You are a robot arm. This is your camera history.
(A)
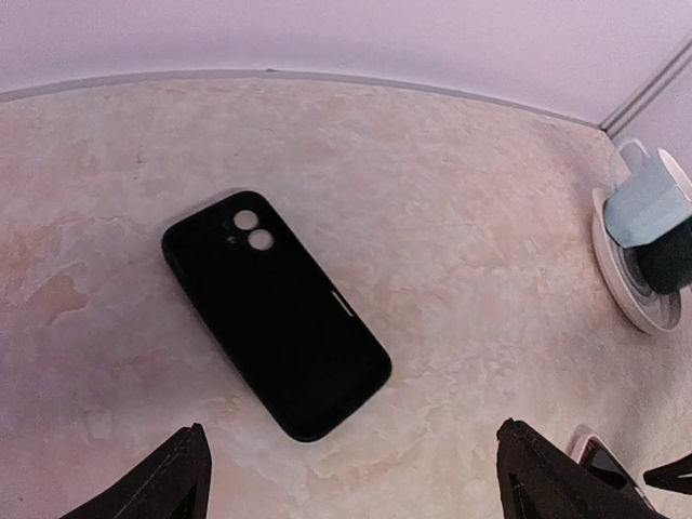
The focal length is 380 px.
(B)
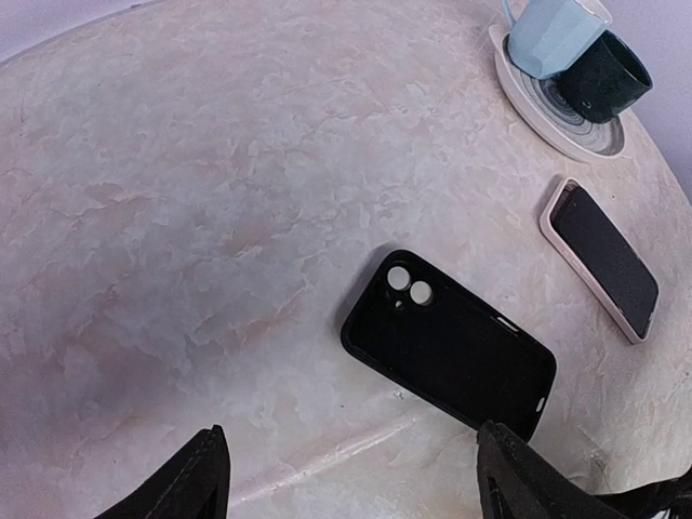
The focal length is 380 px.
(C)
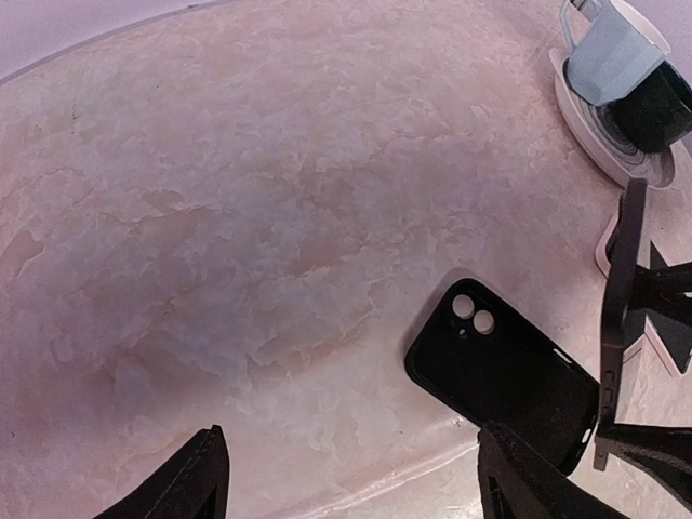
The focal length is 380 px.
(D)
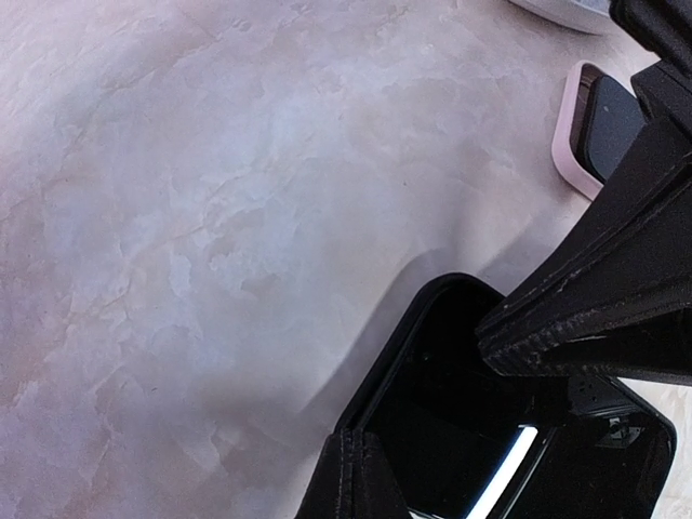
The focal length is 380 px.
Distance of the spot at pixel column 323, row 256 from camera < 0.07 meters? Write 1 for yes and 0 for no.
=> 0
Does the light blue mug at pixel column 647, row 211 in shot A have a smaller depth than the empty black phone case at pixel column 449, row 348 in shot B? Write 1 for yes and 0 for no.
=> 0
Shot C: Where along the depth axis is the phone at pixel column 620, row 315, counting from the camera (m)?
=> Approximately 0.086 meters.
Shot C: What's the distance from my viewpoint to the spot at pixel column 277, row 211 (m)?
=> Approximately 0.236 meters.
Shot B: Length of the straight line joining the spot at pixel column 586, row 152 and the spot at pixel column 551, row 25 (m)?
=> Approximately 0.131 meters.
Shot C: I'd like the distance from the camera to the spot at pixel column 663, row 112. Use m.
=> Approximately 0.280 meters.
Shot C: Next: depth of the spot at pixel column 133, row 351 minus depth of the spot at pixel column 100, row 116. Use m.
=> Approximately -0.045 meters.
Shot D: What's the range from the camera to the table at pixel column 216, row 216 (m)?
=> Approximately 0.123 meters.
